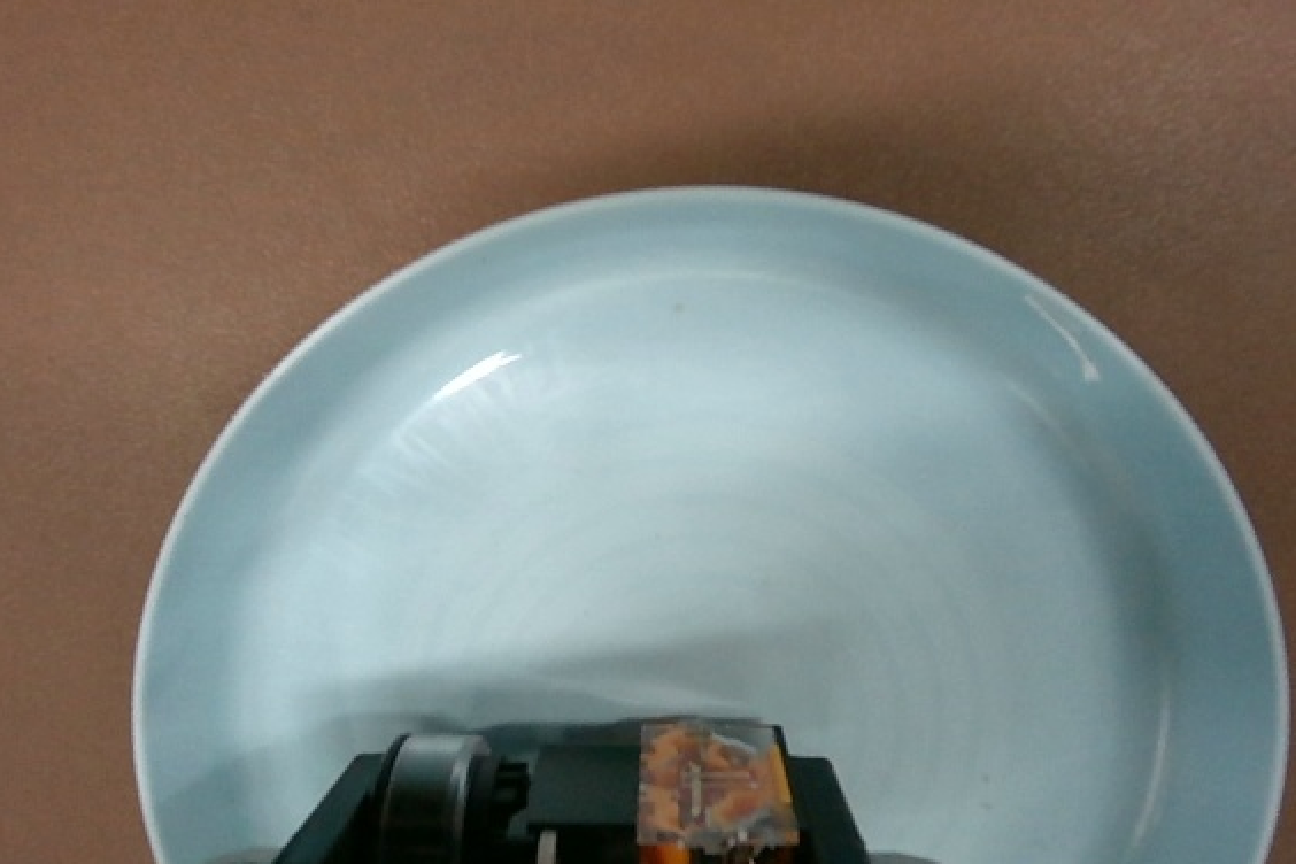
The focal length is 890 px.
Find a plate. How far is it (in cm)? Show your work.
Pixel: (780, 456)
Endpoints: (178, 512), (1274, 610)
Size in pixels = sqrt((1274 - 178)^2 + (610 - 512)^2) = 1100 px
Real size: about 16.8 cm
Distance = focal length * real size / size in pixels = 890 * 16.8 / 1100 = 13.6 cm
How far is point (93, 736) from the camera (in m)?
0.164
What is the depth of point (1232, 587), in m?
0.138
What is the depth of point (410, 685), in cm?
15.6
